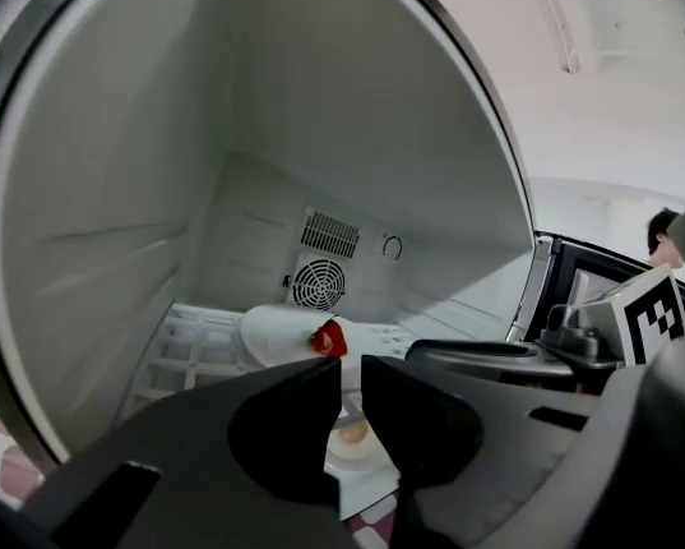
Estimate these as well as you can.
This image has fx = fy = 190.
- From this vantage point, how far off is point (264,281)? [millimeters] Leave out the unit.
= 230
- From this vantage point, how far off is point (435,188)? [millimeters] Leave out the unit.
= 149
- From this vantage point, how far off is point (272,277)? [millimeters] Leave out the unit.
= 234
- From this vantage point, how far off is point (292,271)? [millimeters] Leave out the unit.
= 245
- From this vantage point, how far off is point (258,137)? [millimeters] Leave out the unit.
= 145
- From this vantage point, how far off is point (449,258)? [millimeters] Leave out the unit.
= 285
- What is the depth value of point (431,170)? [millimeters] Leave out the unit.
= 125
